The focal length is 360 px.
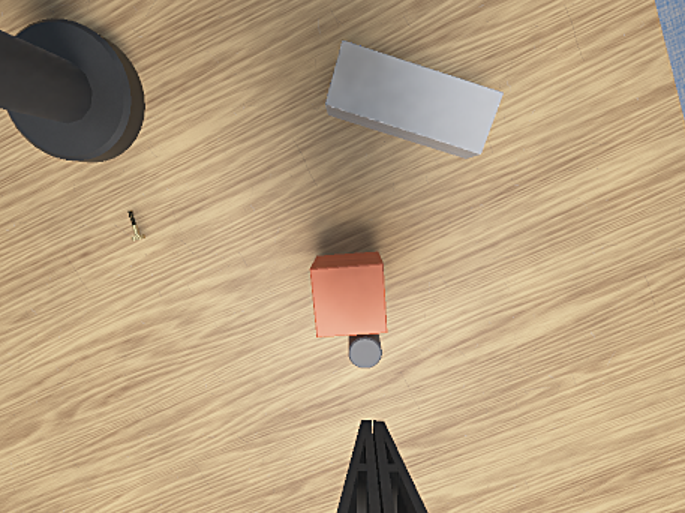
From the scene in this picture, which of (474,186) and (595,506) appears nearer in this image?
(474,186)

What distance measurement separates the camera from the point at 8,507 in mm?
332

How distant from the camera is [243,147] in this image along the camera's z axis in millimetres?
268

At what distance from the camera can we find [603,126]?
0.258 meters

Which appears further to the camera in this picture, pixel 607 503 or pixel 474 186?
pixel 607 503

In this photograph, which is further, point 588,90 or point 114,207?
point 114,207

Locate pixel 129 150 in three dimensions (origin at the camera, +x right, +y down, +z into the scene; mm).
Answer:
(-160, -79, 270)

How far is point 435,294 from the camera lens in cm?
28.4

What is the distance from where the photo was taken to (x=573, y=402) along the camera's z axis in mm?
298

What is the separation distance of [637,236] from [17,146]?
1.558 feet

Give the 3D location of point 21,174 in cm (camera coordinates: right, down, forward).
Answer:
(-24.5, -6.2, 27.6)

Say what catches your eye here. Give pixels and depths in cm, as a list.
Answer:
- bolt [135,227]: 27.4 cm
- block [348,294]: 23.6 cm
- cylinder [364,350]: 26.5 cm

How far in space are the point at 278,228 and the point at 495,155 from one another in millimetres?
171

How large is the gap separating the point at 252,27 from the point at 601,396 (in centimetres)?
39.7

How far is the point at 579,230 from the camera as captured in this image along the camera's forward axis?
27.2cm

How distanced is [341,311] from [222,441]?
18.3 centimetres

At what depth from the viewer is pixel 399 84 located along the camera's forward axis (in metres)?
0.226

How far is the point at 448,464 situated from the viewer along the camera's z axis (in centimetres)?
31.2
